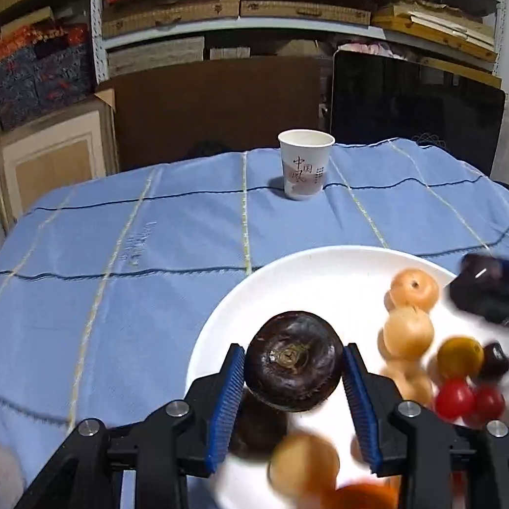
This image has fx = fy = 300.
Would the lens need a longer focus distance for the large dark brown fruit located at (295, 356) than for the red tomato located at (456, 400)?
no

Sweeping across the image from its right edge, which of the red tomato located at (456, 400) or the large dark brown fruit located at (295, 356) would the gripper draw level with first?
the red tomato

Someone ordered these by distance from the lens, farthest first: the red tomato located at (456, 400), then the large dark brown fruit located at (295, 356). Is that wrong or correct?
correct

If this photo were flipped left to right, would the large dark brown fruit located at (295, 356) appear to the right or left of the red tomato located at (456, 400)?
right

